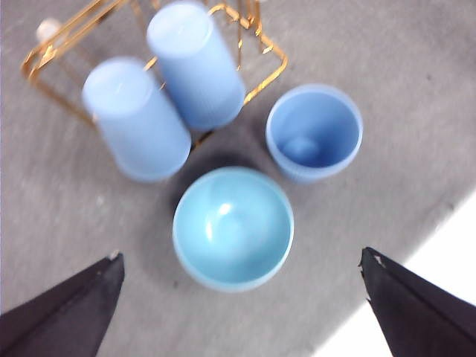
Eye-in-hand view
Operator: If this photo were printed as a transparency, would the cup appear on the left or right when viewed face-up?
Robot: right
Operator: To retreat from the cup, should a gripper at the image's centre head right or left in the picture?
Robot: left
